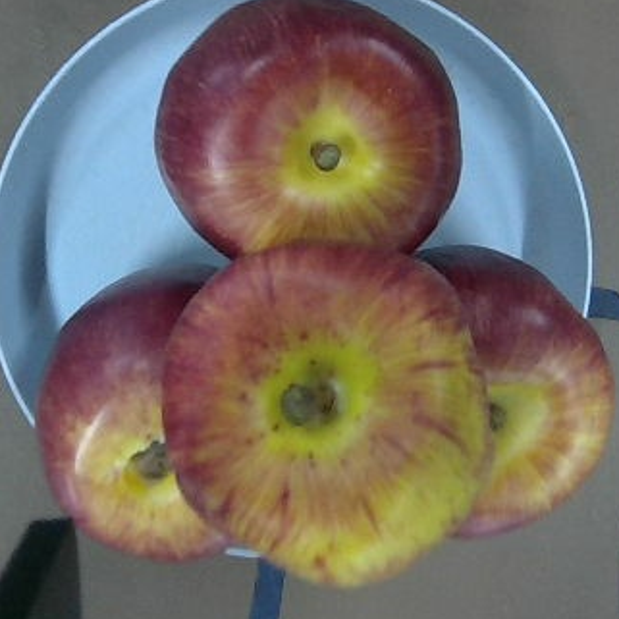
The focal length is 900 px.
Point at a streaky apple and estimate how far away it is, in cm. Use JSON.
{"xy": [307, 116], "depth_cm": 20.8}
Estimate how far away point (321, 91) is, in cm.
20.7
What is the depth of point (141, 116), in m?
0.273
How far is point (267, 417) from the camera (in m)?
0.165
